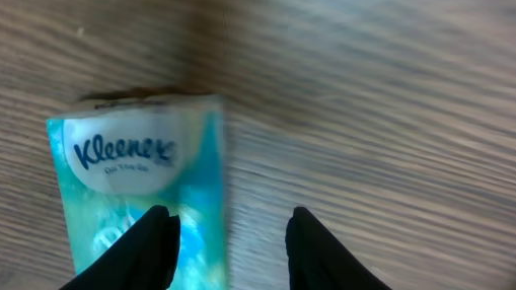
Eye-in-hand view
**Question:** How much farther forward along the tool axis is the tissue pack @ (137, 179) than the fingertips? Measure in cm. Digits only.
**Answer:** 1.1

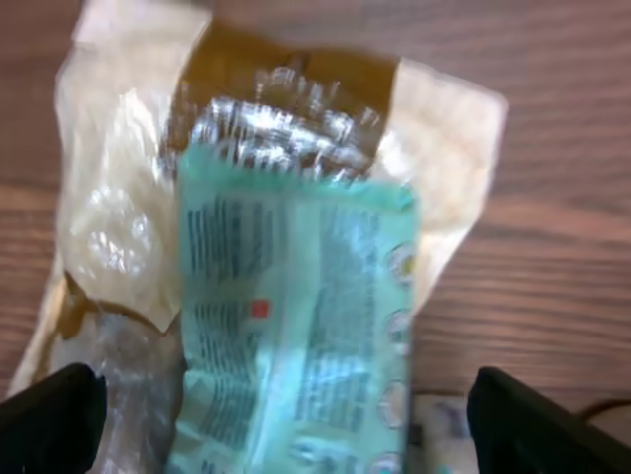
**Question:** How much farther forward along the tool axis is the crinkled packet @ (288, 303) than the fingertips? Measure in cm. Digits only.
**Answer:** 2.7

